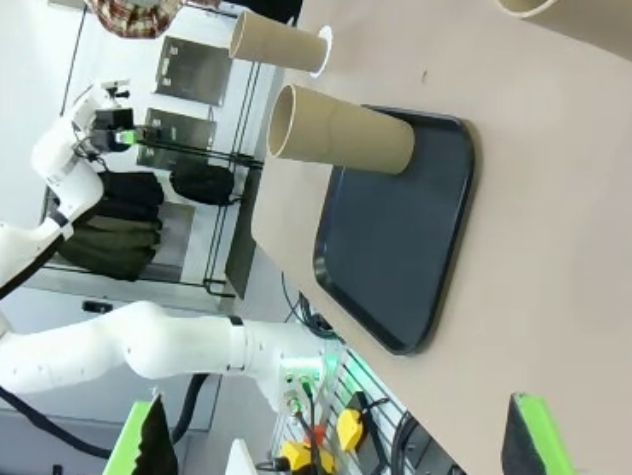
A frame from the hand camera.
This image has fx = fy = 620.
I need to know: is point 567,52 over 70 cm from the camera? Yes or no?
No

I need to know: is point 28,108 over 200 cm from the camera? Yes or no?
Yes

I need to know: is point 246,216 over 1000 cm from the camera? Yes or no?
No

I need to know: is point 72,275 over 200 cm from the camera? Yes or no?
Yes

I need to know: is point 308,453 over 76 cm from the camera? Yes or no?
Yes

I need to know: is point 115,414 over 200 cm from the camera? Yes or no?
Yes

